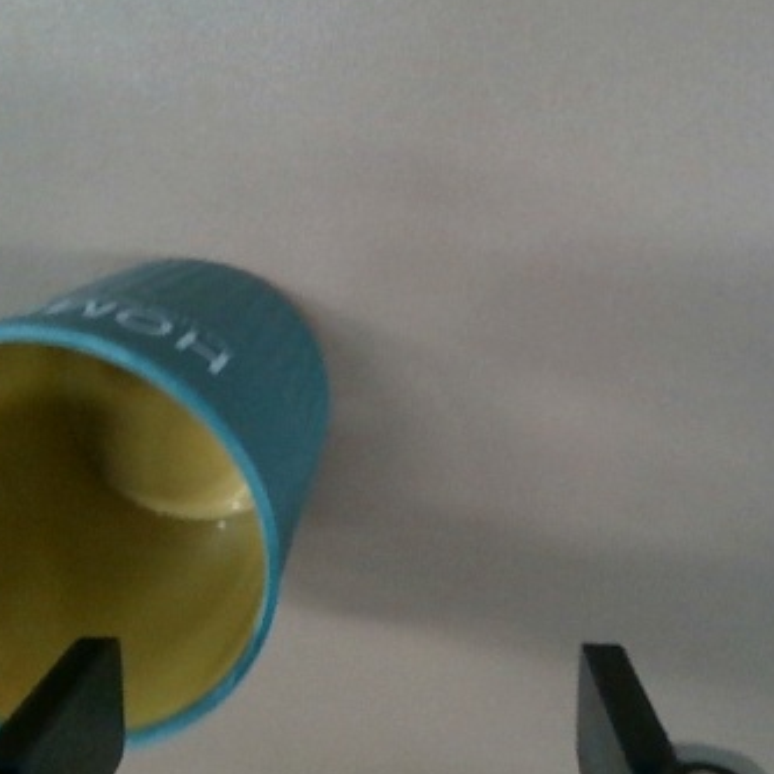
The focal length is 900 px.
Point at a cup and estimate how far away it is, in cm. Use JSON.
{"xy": [89, 463], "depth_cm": 25.3}
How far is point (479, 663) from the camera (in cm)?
26.4
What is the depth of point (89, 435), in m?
0.251
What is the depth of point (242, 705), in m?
0.270
